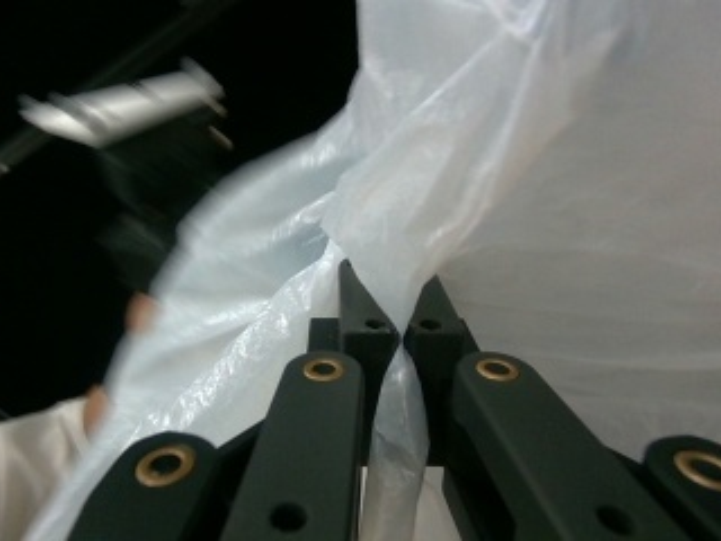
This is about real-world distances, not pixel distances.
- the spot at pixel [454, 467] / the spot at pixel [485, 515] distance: 10 mm
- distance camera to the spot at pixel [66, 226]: 1105 mm
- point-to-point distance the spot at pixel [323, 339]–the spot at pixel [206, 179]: 190 mm
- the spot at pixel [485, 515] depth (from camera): 67 mm
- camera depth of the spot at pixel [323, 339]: 92 mm
